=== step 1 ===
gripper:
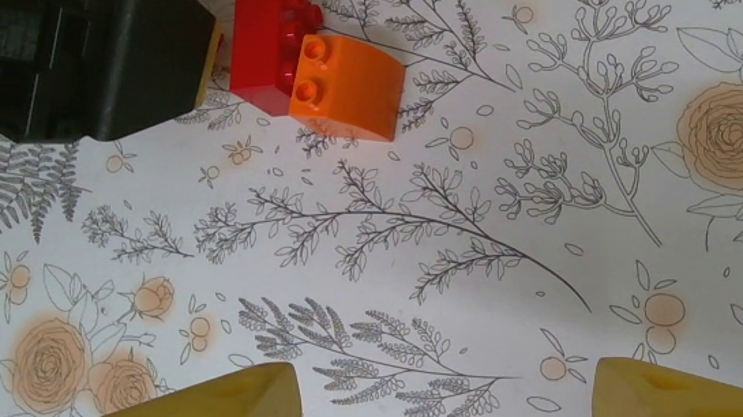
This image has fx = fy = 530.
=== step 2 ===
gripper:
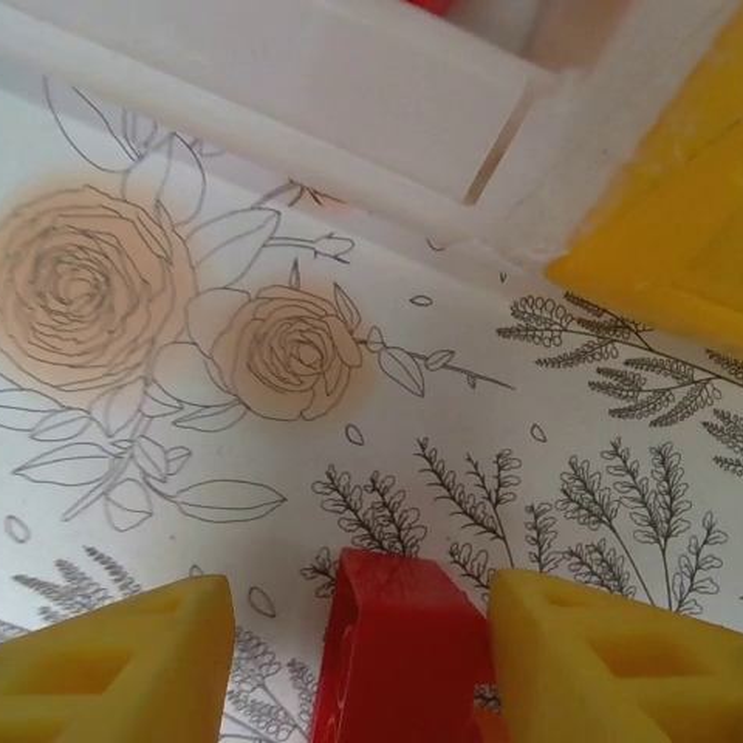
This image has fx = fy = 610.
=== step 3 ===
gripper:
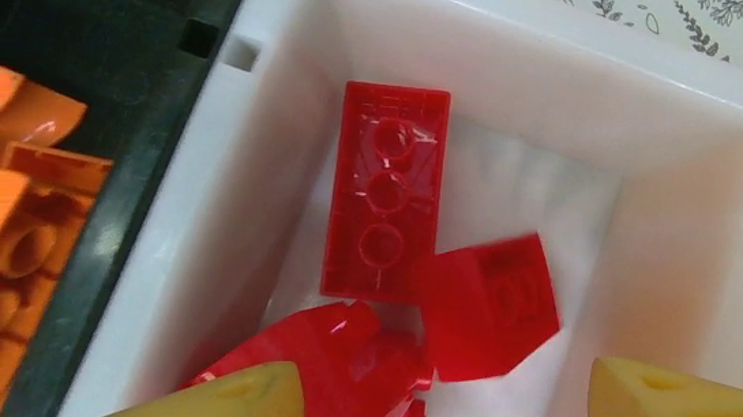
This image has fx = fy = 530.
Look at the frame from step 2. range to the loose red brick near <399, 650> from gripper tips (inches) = 0.4
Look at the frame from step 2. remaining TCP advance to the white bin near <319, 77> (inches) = 0.9
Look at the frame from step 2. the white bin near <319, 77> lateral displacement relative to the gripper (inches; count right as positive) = -0.2
